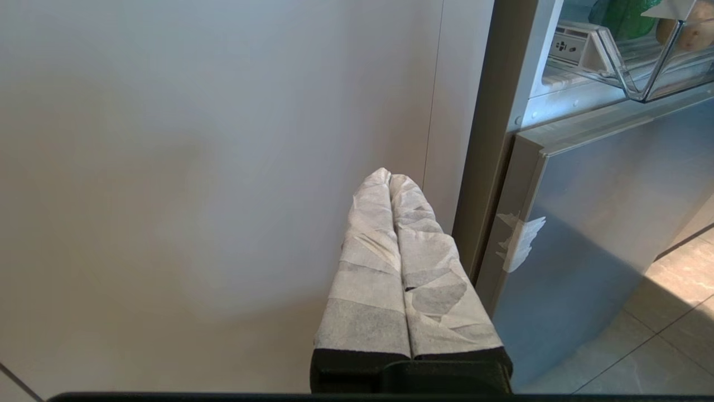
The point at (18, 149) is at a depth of 242 mm.
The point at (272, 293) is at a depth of 433 mm.
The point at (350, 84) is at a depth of 341 mm.
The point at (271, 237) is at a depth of 388 mm.
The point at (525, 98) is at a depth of 446 mm.
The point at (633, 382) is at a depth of 905 mm.
